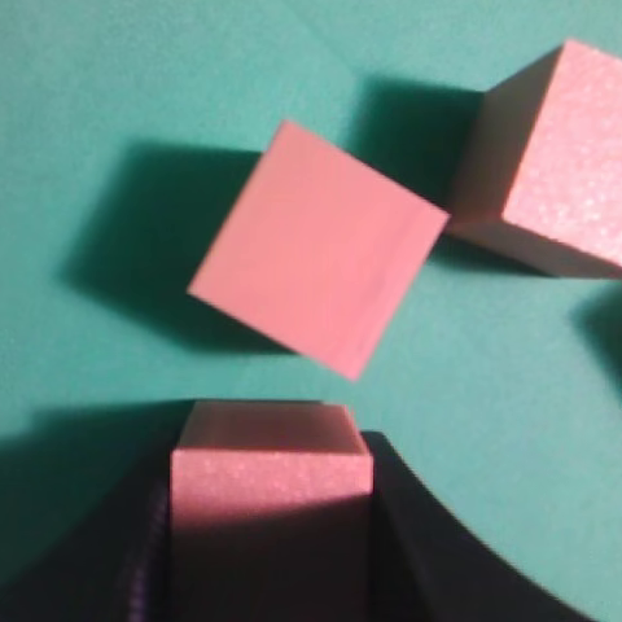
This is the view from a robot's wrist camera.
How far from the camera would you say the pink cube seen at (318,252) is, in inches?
about 3.9in
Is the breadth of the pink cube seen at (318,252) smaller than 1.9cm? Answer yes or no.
no
